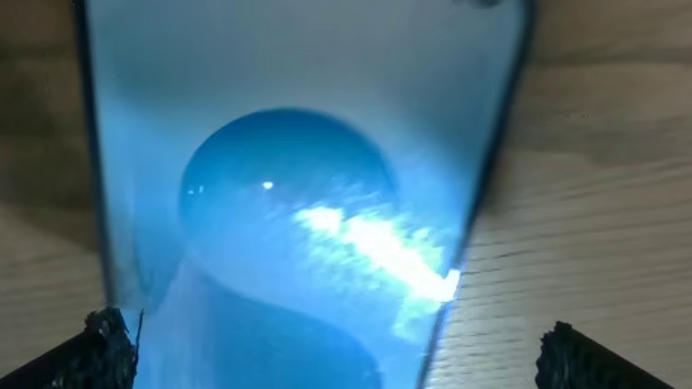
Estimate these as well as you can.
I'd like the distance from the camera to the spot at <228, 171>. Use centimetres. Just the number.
9.2
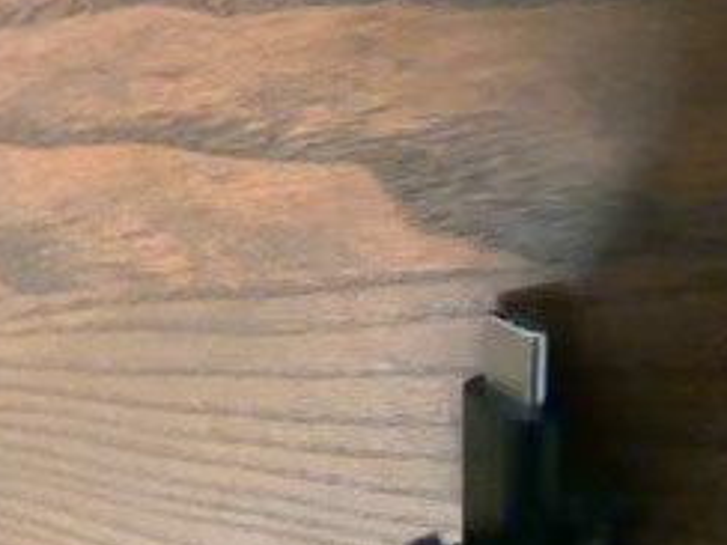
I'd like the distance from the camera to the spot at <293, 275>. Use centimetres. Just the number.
10.3
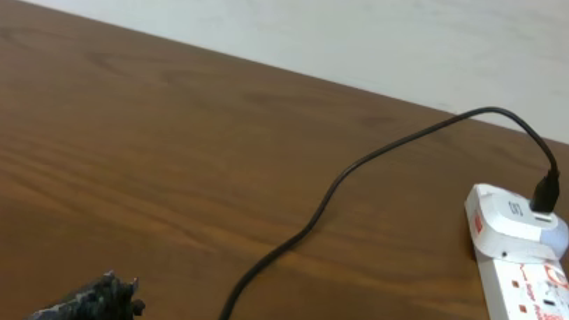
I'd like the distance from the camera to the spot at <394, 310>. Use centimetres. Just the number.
30.3
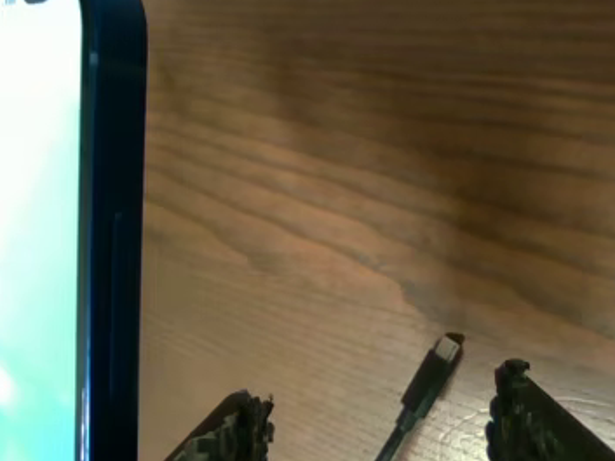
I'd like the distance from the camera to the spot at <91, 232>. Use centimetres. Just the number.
6.3
